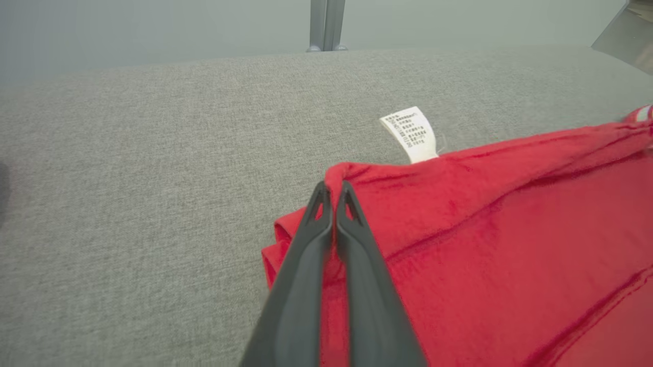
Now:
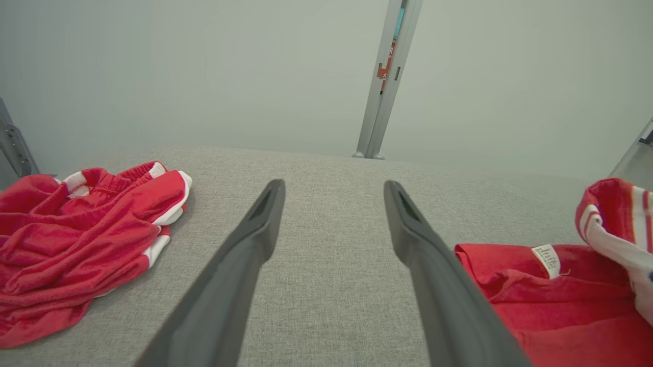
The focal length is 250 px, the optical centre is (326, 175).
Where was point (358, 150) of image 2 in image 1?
[312, 43]
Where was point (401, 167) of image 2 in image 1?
[376, 58]
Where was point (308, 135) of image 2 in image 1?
[239, 30]
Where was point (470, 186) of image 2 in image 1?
[475, 73]
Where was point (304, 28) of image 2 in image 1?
out of view
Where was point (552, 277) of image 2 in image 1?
moved
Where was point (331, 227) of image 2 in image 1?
[272, 190]
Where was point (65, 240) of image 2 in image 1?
out of view
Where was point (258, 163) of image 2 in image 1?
[137, 90]
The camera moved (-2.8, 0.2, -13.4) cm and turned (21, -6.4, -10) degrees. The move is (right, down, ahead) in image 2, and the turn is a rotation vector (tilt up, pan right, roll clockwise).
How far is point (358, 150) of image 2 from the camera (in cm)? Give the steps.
In image 1: (312, 43)
Lens distortion: small
Corrected for the turn = (312, 43) rotated by (-21, 6.4, 10) degrees = (353, 146)
Shift in x = 353 - 358 = -5 px, too small to triangulate
Depth ≈ 77.3 cm
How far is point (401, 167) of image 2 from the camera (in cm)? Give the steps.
In image 1: (376, 58)
Lens distortion: small
Corrected for the turn = (376, 58) rotated by (-21, 6.4, 10) degrees = (411, 167)
Shift in x = 411 - 401 = 10 px
Pixels from centre = 411 - 326 = 85 px
Depth = (focal length × move right - pixels from centre × move ahead) / shift = (250 × (-2.8) - 85 × (-13.4)) / 10 = (-700 - (-1139)) / 10 = 439 / 10 = 43.9 cm
